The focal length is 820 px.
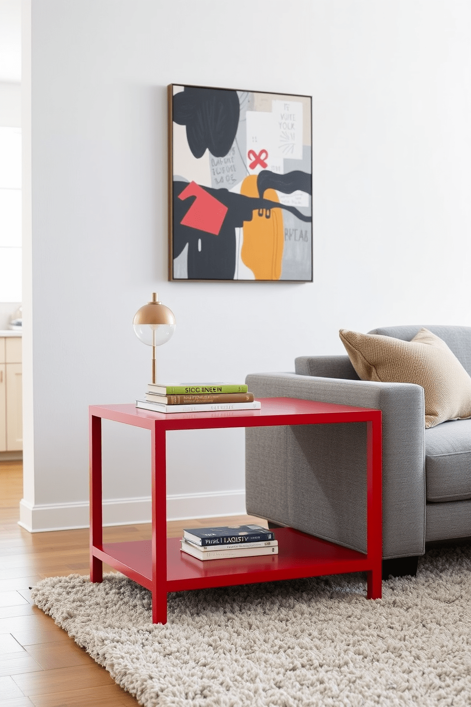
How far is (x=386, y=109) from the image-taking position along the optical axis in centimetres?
402

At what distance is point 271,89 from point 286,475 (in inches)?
74.0

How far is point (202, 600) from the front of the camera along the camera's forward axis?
2.34 metres

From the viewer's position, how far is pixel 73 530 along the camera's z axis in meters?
3.39

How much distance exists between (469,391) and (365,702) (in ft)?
5.27

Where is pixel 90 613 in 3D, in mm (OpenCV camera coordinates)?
(-394, 705, 2225)

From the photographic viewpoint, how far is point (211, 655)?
1894 millimetres

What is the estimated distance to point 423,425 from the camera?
8.16ft

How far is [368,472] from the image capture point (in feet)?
7.68

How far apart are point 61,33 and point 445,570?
256 cm

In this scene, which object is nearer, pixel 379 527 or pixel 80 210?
pixel 379 527

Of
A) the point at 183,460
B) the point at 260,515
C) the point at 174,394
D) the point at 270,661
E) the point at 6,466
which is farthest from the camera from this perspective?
the point at 6,466

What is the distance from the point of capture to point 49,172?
3363 mm

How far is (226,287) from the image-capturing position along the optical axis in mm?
3691

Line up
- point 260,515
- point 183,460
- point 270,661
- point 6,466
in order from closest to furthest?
point 270,661
point 260,515
point 183,460
point 6,466

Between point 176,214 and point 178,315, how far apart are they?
17.4 inches

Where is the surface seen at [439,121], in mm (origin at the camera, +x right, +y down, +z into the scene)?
(1039, -1176, 4164)

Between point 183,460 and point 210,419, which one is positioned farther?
point 183,460

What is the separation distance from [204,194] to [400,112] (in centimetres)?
118

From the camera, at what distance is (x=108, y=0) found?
3453 mm

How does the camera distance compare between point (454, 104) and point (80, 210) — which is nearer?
point (80, 210)

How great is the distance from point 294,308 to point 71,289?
3.45 feet

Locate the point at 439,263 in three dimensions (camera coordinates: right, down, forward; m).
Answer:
(1.04, -0.46, 4.18)
